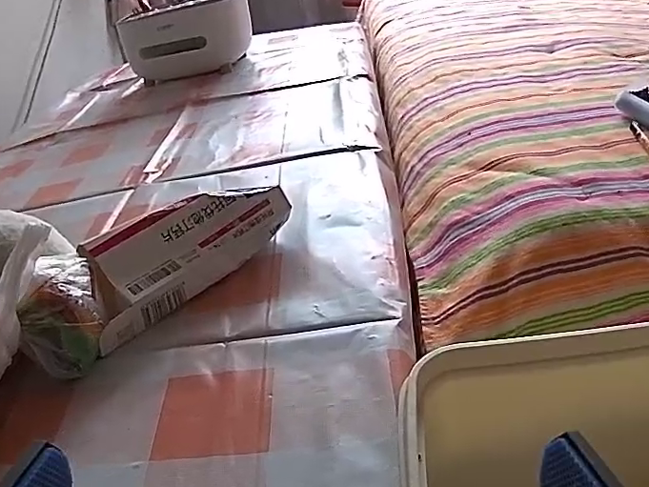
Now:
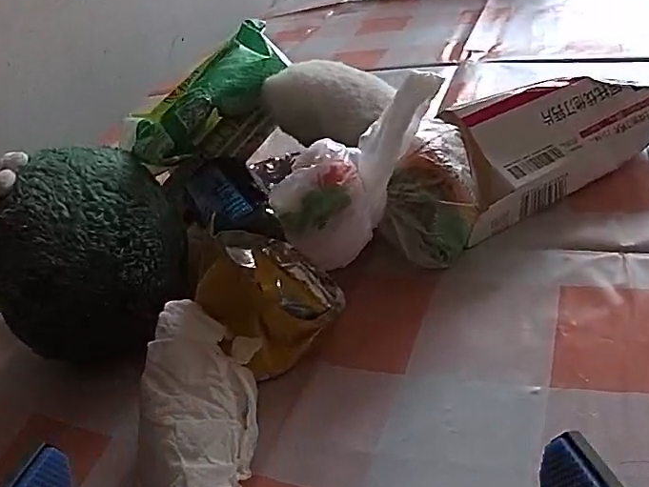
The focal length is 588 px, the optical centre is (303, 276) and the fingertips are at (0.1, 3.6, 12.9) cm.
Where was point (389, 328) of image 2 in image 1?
[37, 429]
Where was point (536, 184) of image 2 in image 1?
[152, 297]
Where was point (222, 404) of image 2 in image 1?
out of view
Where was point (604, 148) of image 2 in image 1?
[221, 253]
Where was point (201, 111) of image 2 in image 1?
out of view
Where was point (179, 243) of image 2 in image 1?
out of view
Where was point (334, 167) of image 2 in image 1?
out of view
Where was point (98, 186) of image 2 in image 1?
out of view
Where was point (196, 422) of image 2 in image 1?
out of view
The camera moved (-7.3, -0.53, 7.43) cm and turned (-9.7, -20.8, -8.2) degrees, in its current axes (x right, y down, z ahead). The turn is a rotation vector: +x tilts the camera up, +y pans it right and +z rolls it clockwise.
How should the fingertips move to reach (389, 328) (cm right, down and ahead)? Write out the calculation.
Match in image 1: (37, 429)
Lens distortion: too large to triangulate
Depth ≈ 24.6 cm
Right of the camera = (x - centre x) × depth / focal length = (389 - 303) × 24.6 / 588 = 3.6 cm
Down from the camera = (y - centre y) × depth / focal length = (328 - 276) × 24.6 / 588 = 2.2 cm
From the fingertips = (right, down, depth) - fingertips = (3.6, 2.2, 24.6) - (0.1, 3.6, 12.9) = (3.5, -1.4, 11.7) cm
Between the fingers? no
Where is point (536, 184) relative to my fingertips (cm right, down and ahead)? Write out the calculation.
Match in image 1: (152, 297)
Lens distortion: too large to triangulate
Depth ≈ 26.5 cm
Right of the camera ≈ 11.2 cm
Down from the camera ≈ -4.4 cm
From the fingertips = (right, down, depth) - fingertips = (11.2, -4.4, 26.5) - (0.1, 3.6, 12.9) = (11.1, -8.0, 13.6) cm
Between the fingers? no
